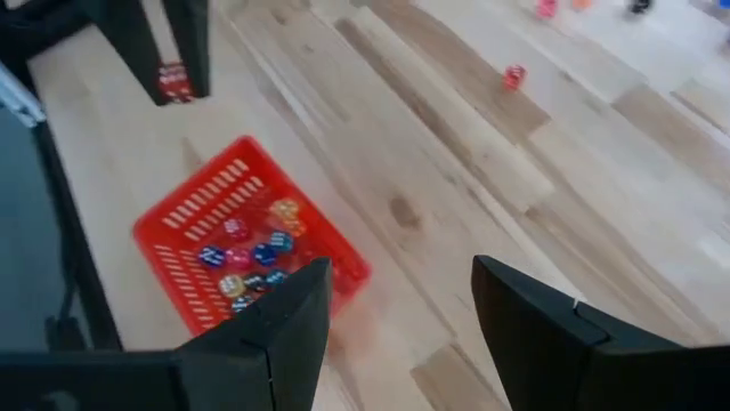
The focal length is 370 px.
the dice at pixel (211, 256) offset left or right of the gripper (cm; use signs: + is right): -14.3
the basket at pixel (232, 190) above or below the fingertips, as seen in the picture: above
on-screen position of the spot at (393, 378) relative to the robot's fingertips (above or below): below
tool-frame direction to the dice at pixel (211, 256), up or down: down
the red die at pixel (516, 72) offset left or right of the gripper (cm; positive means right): 11.7
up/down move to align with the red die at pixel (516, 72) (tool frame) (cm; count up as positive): 5.1
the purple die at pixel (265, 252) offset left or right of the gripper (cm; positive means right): -9.7
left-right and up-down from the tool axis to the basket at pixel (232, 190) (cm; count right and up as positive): (-12.9, -4.2)
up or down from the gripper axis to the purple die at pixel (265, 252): down
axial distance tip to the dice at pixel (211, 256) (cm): 17.3
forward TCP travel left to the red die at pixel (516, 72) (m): 0.255
